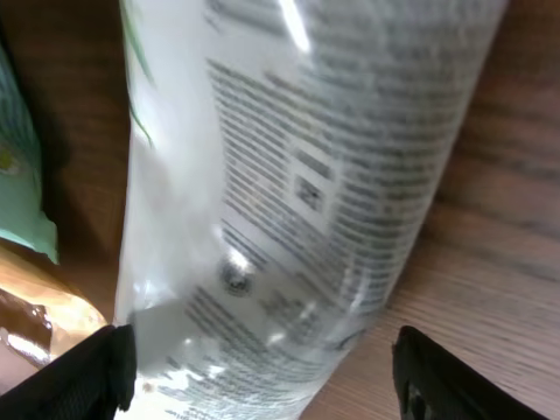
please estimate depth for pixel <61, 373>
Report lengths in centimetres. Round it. 7
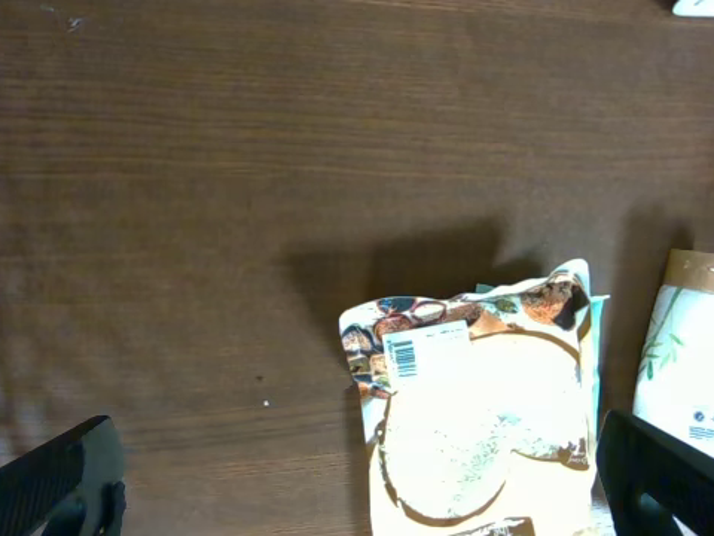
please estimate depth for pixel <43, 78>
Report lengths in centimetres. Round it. 27
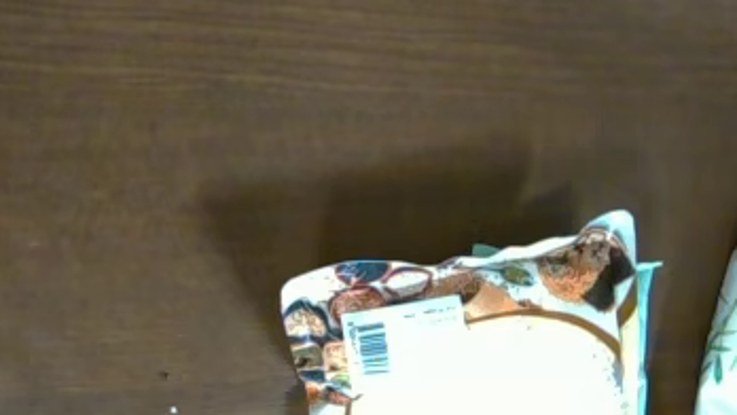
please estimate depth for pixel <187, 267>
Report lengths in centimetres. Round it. 29
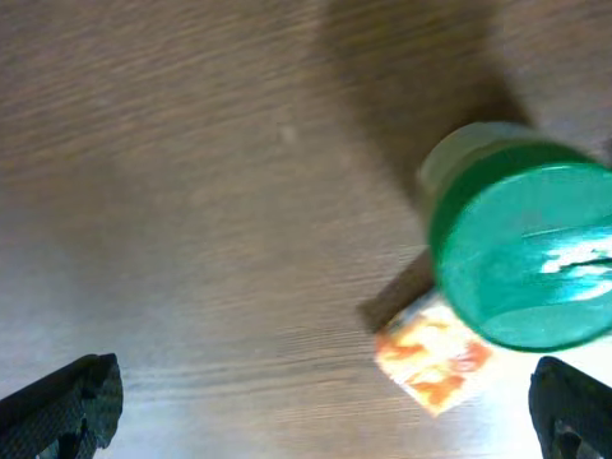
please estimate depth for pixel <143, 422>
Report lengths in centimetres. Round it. 30
